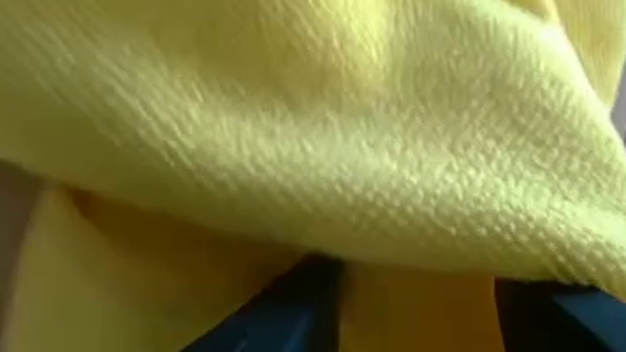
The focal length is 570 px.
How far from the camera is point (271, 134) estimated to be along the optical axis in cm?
9.1

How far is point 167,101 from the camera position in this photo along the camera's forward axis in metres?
0.089

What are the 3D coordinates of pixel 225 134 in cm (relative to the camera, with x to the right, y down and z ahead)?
(-1.3, -0.6, 8.9)

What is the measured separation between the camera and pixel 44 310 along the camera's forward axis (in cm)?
11.1

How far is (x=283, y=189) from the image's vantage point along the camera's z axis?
0.286 ft

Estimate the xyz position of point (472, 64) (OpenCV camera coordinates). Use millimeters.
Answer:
(28, -19, 96)

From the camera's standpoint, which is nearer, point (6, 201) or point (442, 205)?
point (442, 205)

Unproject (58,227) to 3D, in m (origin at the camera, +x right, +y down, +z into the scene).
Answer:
(-0.047, 0.010, 0.111)

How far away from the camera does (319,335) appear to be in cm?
8.0

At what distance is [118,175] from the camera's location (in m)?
0.090

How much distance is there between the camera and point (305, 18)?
92 millimetres

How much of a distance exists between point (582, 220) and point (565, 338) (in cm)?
2.0

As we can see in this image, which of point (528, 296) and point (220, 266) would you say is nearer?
point (528, 296)

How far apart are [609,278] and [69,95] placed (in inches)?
3.35

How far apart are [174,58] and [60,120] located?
1.9 cm

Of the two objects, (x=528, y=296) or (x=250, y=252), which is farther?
(x=250, y=252)

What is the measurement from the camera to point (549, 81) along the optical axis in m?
0.094

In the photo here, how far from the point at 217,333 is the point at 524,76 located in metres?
0.064

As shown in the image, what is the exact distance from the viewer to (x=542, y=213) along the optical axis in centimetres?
8.5

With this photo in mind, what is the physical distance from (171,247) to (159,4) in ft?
0.144
